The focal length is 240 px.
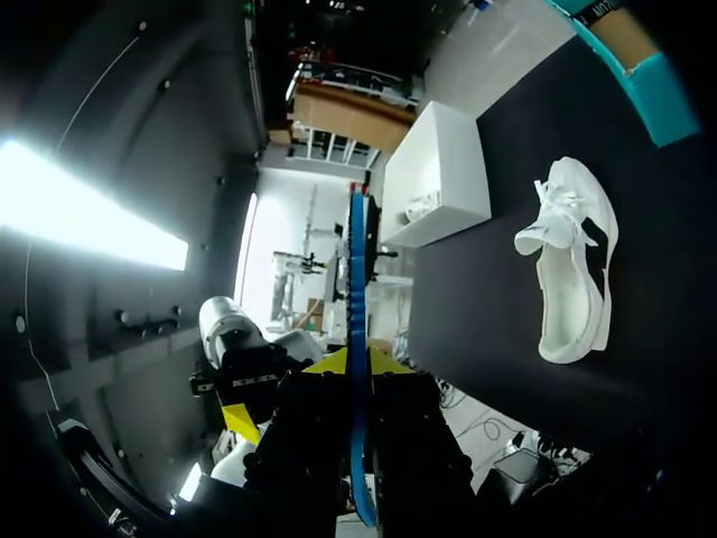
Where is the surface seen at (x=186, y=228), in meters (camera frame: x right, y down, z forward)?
(-2.908, -0.609, 3.163)

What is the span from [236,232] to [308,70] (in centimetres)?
341.6

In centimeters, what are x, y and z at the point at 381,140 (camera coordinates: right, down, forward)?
(33.3, -196.4, 339.8)

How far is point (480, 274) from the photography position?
491 millimetres

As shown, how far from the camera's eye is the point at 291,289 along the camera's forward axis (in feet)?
7.903

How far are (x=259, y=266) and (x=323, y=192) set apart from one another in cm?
203.2

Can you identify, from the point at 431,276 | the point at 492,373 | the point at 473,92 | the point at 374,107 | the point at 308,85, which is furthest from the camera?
the point at 374,107

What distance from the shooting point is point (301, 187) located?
4787 millimetres

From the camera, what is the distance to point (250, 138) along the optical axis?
416.9 centimetres

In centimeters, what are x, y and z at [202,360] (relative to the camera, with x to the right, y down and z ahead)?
(-324.2, 196.5, 378.5)

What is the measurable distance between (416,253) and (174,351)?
352.0cm

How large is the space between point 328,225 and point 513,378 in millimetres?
4590

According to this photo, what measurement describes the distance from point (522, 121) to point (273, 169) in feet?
16.992

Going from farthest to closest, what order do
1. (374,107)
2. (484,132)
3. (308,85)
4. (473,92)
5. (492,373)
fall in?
1. (374,107)
2. (308,85)
3. (473,92)
4. (484,132)
5. (492,373)

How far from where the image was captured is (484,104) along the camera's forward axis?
4.735 ft

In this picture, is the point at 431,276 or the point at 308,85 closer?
the point at 431,276

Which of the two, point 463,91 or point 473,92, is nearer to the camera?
point 473,92

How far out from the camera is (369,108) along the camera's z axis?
9.359ft

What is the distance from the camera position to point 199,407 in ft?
11.476

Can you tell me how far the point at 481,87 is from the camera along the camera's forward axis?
1.451 metres

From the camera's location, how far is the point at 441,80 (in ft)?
6.898

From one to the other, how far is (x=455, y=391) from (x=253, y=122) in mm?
5410

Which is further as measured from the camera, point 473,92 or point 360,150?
point 360,150
